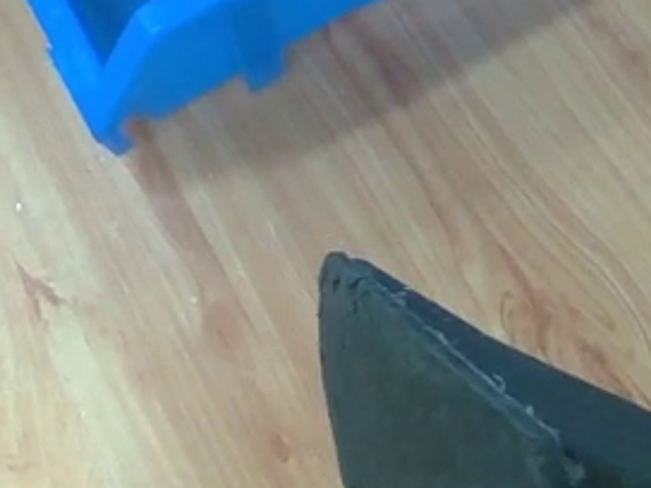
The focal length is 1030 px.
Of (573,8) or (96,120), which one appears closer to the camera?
(96,120)

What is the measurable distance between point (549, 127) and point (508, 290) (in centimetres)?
6.2

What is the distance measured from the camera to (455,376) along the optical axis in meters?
0.10

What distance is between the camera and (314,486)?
1.295 ft

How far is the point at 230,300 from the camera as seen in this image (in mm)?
404

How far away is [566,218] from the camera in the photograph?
15.99 inches

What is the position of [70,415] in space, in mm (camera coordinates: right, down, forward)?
(-100, 68, 399)

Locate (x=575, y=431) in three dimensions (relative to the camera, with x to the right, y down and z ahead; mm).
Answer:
(19, 15, 90)

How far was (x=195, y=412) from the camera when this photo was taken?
399 millimetres

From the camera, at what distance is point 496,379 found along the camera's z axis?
0.337ft

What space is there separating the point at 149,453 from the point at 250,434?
0.04 meters

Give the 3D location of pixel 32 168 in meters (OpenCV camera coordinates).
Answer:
(-0.120, -0.031, 0.412)

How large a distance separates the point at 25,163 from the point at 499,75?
189mm

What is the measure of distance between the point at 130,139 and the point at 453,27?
13.3 cm

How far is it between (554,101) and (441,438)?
322mm

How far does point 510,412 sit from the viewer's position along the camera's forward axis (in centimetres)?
9.3

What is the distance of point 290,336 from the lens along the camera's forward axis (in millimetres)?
402

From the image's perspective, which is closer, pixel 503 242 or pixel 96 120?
pixel 96 120

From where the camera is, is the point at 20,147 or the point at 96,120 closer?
the point at 96,120

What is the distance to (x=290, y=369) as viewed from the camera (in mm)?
400

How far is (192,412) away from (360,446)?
0.27 m
